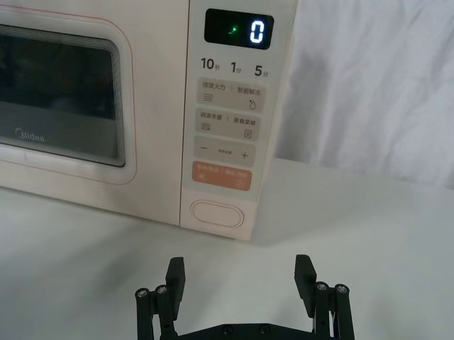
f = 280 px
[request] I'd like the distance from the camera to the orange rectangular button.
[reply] 276 millimetres.
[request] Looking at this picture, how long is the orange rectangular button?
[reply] 58 millimetres.
